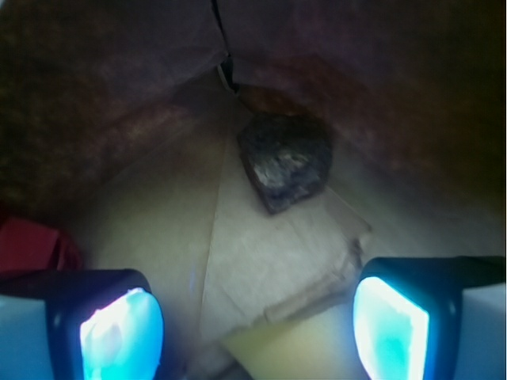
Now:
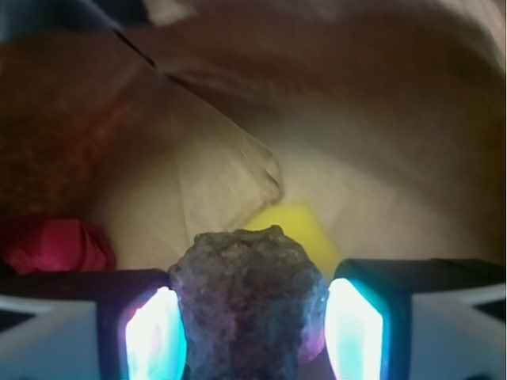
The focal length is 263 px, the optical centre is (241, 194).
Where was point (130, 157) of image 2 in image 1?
[159, 173]
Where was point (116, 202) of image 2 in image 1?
[118, 223]
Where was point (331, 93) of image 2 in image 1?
[457, 170]
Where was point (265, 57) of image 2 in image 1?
[389, 99]
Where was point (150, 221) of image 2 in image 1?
[155, 265]
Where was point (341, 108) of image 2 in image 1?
[463, 193]
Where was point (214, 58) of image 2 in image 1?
[311, 86]
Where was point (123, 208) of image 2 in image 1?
[124, 235]
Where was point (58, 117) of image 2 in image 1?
[91, 91]
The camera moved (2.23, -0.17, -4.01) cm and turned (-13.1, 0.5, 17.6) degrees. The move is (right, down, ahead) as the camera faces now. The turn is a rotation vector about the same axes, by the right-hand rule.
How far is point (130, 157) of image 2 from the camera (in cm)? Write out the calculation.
In image 1: (159, 173)
Lens distortion: small
Without the rotation = (159, 173) rotated by (13.1, -0.5, -17.6) degrees = (142, 139)
Disparity in y = 139 − 157 = -18 px
Pixels from centre = 139 − 194 = -55 px
Depth = (focal length × move down − pixels from centre × move ahead) ÷ disparity = (263 × (-0.17) − (-55) × (-4.01)) ÷ (-18) = (-44.71 − 220.55) ÷ (-18) = -265.26 ÷ (-18) = 14.7 cm
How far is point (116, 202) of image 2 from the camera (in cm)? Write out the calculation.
In image 1: (118, 223)
Lens distortion: small
Without the rotation = (118, 223) rotated by (13.1, -0.5, -17.6) degrees = (122, 200)
Disparity in x = 122 − 116 = 6 px, too small to triangulate
Depth by eye ≈ 14.7 cm
